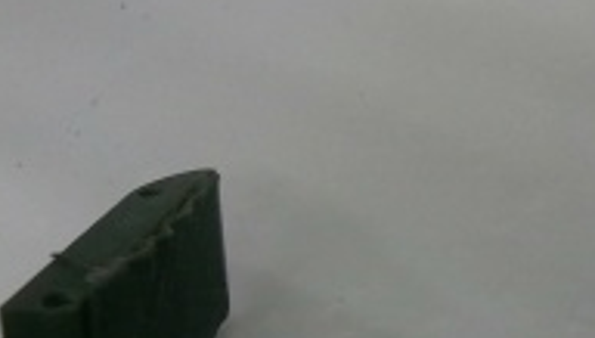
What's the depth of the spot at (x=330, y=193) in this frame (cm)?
11.5 cm

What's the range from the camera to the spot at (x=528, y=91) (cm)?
11.8 cm

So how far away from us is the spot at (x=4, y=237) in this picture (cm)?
12.3 cm

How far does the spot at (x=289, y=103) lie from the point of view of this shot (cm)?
12.6 cm

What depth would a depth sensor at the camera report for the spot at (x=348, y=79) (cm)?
12.6 cm

